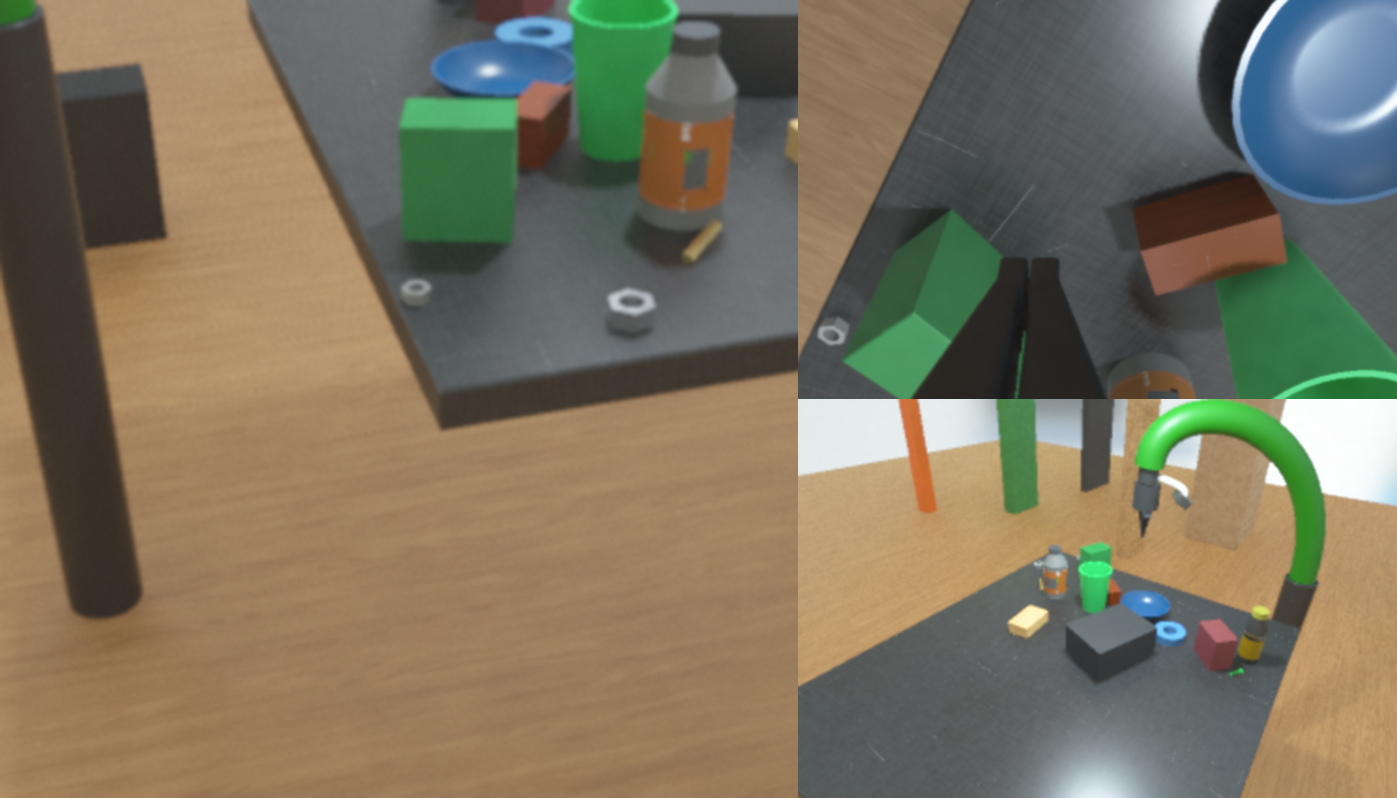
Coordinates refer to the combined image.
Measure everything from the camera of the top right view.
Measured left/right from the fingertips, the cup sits 10.7 cm right.
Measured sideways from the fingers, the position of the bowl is 15.1 cm right.
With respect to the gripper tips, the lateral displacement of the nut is 14.3 cm left.
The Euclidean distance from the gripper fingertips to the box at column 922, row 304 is 11.5 cm.
